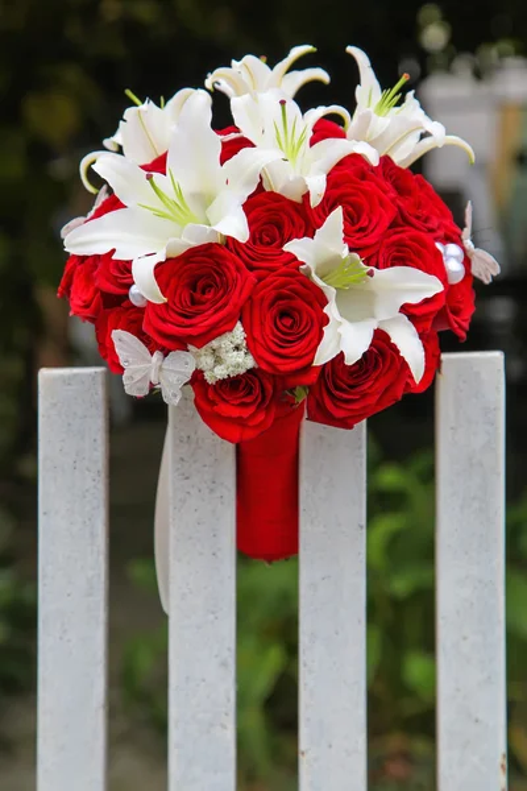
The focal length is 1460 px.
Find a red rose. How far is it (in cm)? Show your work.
Location: (198, 297)
Edges: (157, 340), (236, 256)
Size in pixels = sqrt((236 - 157)^2 + (340 - 256)^2) = 115 px
Real size: about 7.3 cm
Depth = focal length * real size / size in pixels = 1460 * 7.3 / 115 = 92.7 cm
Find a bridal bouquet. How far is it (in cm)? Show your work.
Location: (273, 260)
Edges: (241, 62), (293, 549)
Size in pixels = sqrt((293 - 241)^2 + (549 - 62)^2) = 490 px
Real size: about 31.4 cm
Depth = focal length * real size / size in pixels = 1460 * 31.4 / 490 = 93.6 cm
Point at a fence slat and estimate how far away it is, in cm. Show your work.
Location: (200, 605)
Edges: (185, 396), (204, 787)
Size in pixels = sqrt((204 - 185)^2 + (787 - 396)^2) = 391 px
Real size: about 27.5 cm
Depth = focal length * real size / size in pixels = 1460 * 27.5 / 391 = 102.7 cm
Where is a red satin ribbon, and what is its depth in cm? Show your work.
Location: (269, 491)
Edges: (262, 559), (278, 419)
Size in pixels = sqrt((278 - 262)^2 + (559 - 419)^2) = 141 px
Real size: about 10.1 cm
Depth = focal length * real size / size in pixels = 1460 * 10.1 / 141 = 104.6 cm
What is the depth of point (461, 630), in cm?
105.1
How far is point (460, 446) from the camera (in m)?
1.041
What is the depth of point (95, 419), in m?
1.032
